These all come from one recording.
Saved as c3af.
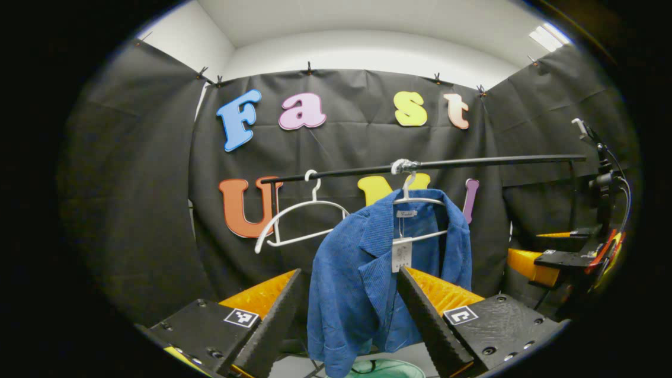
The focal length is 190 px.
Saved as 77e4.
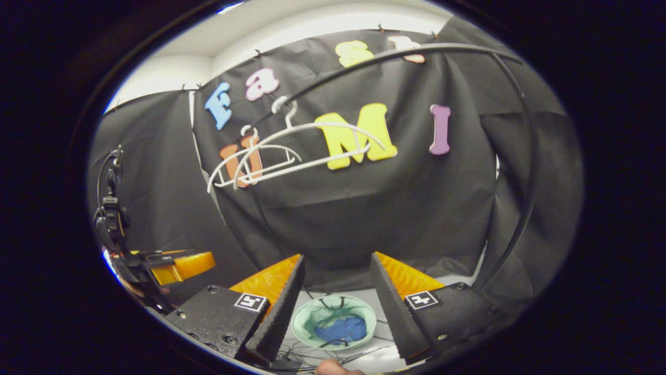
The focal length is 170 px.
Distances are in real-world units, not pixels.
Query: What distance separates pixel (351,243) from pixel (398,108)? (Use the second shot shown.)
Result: 83.5 centimeters
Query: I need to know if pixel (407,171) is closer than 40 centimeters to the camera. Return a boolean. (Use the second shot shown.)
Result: false
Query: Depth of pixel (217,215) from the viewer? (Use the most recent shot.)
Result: 76.5 centimeters
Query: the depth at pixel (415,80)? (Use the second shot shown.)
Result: 57.8 centimeters
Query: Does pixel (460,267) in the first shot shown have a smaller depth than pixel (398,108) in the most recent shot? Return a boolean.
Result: true
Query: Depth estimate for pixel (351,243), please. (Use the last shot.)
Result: 91.0 centimeters
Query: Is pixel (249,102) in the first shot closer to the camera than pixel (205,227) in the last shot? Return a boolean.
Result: false
